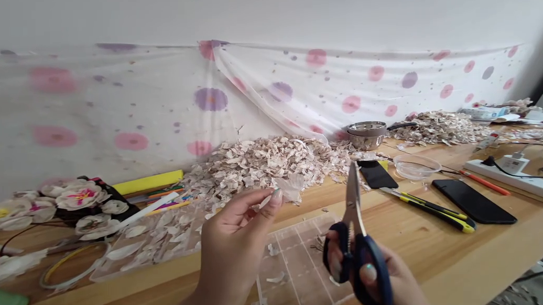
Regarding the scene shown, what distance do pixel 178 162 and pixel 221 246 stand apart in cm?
55.9

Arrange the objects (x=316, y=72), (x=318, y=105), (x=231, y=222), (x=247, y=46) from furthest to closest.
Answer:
(x=318, y=105), (x=316, y=72), (x=247, y=46), (x=231, y=222)

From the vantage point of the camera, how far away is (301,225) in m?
0.366

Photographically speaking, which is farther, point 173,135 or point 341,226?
point 173,135

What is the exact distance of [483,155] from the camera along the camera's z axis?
19.32 inches

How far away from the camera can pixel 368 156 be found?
566mm

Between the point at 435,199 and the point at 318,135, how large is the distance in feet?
1.384

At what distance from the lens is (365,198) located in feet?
1.332

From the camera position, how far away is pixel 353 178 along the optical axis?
178mm

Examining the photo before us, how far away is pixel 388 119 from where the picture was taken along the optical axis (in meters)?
0.733

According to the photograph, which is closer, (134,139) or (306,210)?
(306,210)

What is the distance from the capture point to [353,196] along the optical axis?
17.4 cm

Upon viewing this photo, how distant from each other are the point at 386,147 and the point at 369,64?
1.491 feet

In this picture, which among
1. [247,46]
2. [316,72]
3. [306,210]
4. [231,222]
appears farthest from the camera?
[316,72]

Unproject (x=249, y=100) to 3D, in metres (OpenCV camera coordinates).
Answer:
(-0.069, -0.232, 0.546)

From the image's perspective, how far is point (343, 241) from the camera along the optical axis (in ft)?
0.606

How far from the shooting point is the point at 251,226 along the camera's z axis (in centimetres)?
16.6

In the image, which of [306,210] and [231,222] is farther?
[306,210]

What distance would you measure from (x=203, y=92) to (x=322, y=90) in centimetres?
40.1

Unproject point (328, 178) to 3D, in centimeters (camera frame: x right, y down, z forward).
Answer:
(18.2, 10.8, 50.7)

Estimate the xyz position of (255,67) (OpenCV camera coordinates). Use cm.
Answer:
(-4.6, -34.5, 48.5)

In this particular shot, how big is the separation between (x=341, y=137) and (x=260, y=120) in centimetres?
38.6

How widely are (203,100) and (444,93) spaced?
1177 mm
